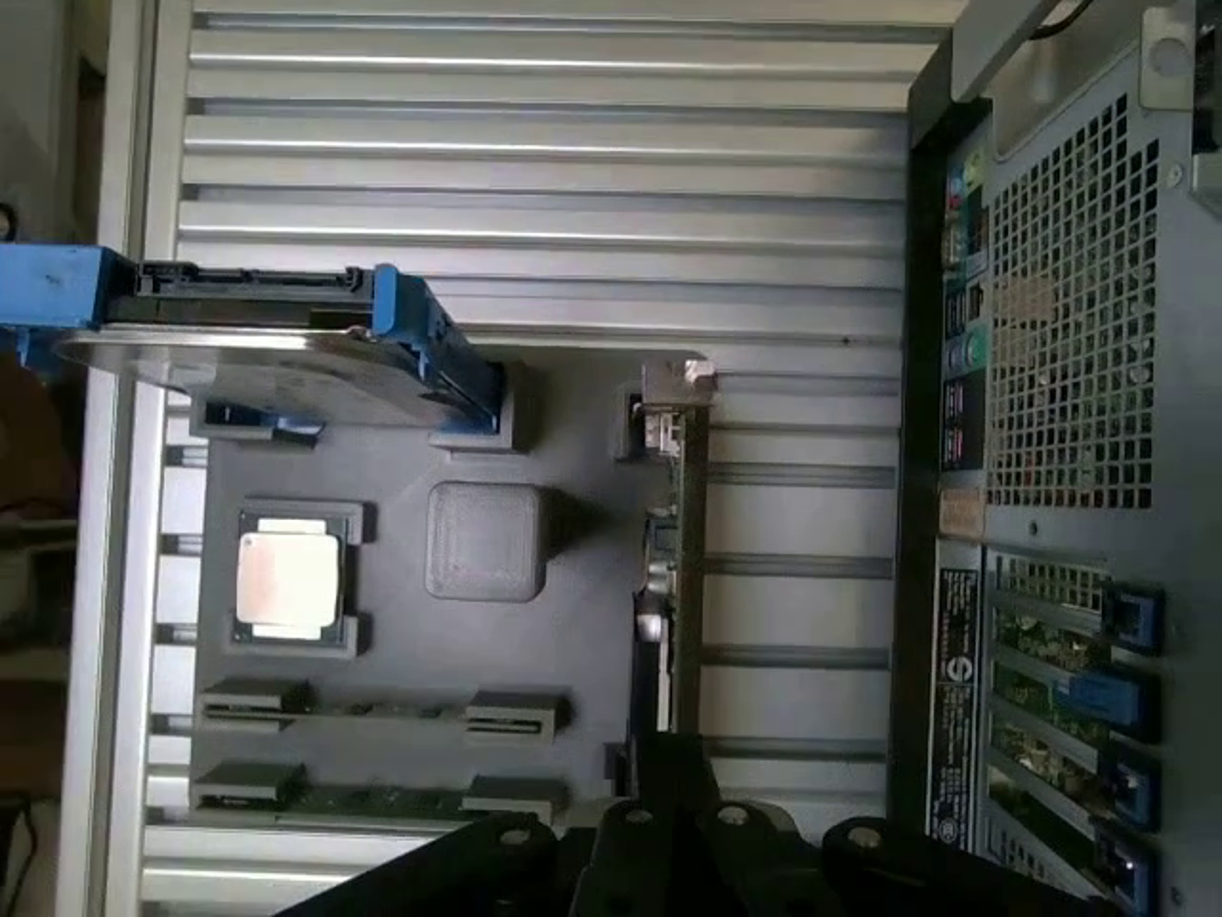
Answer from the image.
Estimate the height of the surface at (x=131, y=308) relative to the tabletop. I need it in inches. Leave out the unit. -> 6.2
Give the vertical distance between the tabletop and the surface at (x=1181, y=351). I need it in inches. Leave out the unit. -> 6.1
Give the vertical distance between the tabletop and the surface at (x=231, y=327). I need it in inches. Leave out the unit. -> 6.2
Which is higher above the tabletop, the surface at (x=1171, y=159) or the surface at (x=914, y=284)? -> surface at (x=1171, y=159)
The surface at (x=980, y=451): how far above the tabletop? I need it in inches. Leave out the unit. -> 2.2
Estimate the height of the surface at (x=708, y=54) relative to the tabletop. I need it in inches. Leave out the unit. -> 0.0
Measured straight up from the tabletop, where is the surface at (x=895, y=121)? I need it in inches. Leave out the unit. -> 0.0
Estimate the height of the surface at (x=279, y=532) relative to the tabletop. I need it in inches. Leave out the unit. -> 0.8
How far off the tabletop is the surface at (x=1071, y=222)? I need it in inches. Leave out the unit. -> 4.4
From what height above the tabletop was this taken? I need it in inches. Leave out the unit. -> 13.1
